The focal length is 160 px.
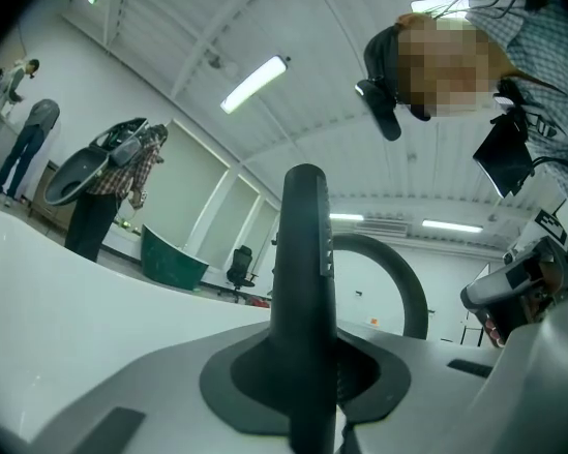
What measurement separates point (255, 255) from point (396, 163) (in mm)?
3610

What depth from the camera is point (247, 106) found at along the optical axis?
7.109 feet

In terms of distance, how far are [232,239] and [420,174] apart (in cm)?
388.2

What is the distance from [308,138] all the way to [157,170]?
8.582 feet

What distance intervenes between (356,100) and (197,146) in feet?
9.488

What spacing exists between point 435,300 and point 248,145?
539.4 cm

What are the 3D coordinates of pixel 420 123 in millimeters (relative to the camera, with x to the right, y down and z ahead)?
(1667, -1355, 1362)

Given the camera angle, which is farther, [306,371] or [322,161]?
[322,161]

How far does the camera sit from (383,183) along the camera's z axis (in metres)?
2.521

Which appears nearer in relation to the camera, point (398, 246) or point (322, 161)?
point (322, 161)

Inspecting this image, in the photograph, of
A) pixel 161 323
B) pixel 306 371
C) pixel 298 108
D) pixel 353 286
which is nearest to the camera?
pixel 306 371

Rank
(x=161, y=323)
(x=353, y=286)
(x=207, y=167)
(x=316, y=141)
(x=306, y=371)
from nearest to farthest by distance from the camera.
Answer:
(x=306, y=371), (x=161, y=323), (x=316, y=141), (x=207, y=167), (x=353, y=286)

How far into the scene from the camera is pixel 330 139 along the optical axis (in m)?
2.231

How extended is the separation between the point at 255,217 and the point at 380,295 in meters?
3.660

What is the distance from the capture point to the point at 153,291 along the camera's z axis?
0.445m

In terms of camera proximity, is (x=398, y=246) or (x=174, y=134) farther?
(x=398, y=246)

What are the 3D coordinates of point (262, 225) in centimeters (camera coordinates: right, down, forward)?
(-56.7, -3.0, 406.2)

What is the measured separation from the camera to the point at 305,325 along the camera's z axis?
71 mm

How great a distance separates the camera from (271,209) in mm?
4284

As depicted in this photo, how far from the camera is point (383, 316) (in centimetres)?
294.9

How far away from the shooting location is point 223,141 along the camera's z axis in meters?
2.878

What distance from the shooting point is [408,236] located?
3473mm

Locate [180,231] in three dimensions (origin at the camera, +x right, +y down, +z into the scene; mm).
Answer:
(-1969, 51, 2712)
